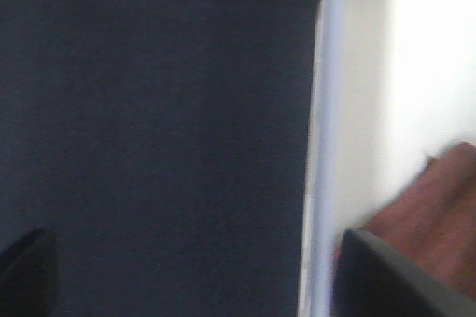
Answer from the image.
Going 370 mm along the direction the fingers point: short of the folded reddish-brown towel @ [440, 216] still?
no

What lateral offset separates the folded reddish-brown towel @ [440, 216] from the gripper's fingertips, in mm? Answer in a sentence.
Seen from the wrist camera, the folded reddish-brown towel @ [440, 216] is offset from the fingertips by 196 mm right.

